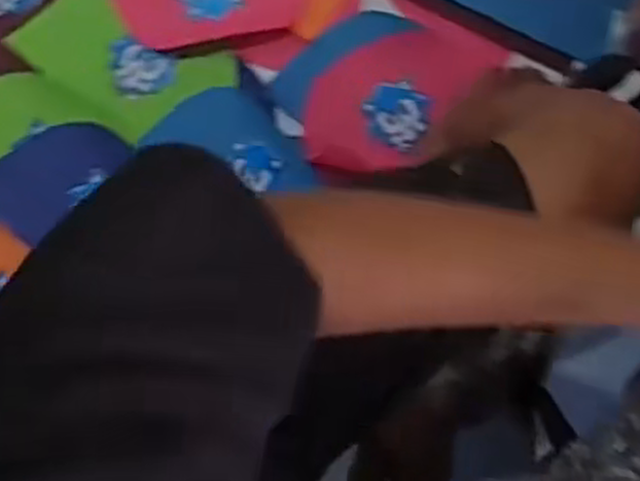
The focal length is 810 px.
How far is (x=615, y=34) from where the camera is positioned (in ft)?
3.369

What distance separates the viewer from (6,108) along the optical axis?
43.82 inches

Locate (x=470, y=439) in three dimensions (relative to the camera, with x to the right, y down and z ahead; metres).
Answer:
(0.217, 0.282, 1.137)

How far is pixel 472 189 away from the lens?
20.33 inches

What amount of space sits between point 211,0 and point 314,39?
0.144 meters

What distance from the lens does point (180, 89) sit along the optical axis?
1.093 m

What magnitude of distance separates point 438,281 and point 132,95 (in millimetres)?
807

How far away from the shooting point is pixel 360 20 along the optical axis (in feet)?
3.643

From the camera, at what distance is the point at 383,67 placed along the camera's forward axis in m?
1.104

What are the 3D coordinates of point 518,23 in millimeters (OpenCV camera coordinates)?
(272, -296, 1085)

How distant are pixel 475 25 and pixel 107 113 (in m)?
0.515

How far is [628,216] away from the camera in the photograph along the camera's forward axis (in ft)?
1.735

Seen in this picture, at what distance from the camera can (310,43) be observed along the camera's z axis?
1085mm

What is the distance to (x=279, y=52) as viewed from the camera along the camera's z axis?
1077mm

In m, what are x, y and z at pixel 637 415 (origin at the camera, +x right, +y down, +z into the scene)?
(0.195, 0.107, 0.481)

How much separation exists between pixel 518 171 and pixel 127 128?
2.348 ft

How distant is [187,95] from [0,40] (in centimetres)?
25.7
